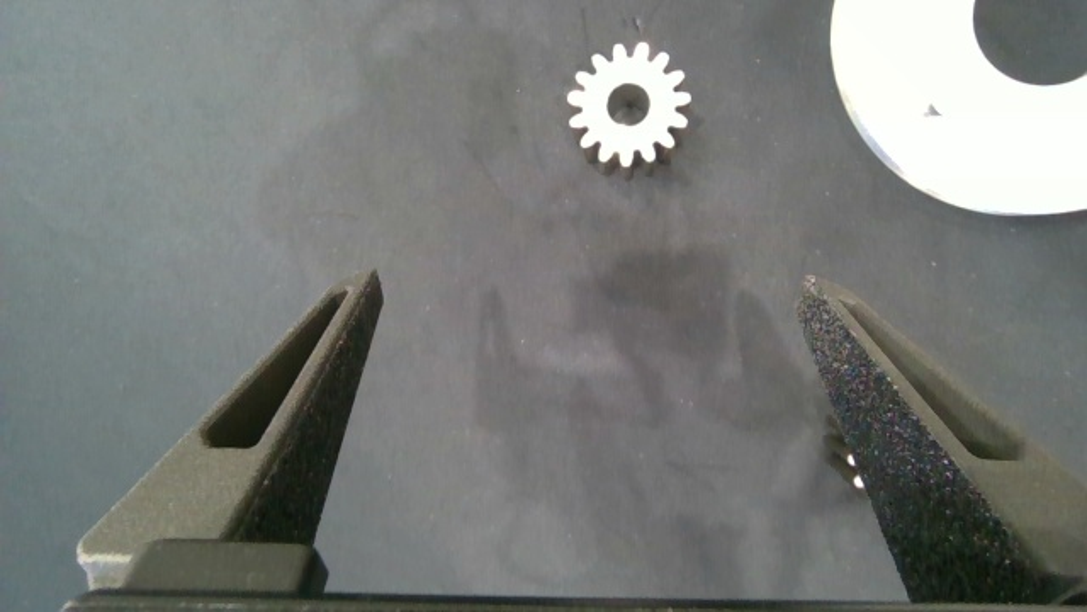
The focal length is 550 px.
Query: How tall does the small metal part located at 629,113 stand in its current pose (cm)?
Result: 2.2 cm
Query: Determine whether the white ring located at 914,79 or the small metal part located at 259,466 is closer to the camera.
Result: the small metal part
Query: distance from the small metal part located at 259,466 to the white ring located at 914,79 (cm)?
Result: 23.3 cm
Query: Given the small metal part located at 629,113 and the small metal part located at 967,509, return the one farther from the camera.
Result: the small metal part located at 629,113
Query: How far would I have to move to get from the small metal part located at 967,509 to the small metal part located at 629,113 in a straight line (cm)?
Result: 17.6 cm
